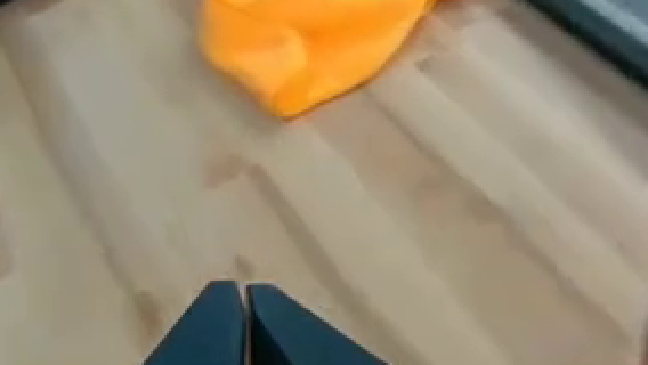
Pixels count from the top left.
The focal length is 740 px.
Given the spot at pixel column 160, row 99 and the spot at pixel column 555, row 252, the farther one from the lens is the spot at pixel column 160, row 99.
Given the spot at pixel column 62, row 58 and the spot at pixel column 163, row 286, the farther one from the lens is the spot at pixel column 62, row 58.
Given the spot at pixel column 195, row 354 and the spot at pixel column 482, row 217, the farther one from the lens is the spot at pixel column 482, row 217.
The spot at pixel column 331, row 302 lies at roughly 449 mm from the camera.
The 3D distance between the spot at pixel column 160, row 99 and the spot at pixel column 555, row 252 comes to 295 mm.
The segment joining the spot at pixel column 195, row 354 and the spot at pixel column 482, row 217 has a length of 413 mm.
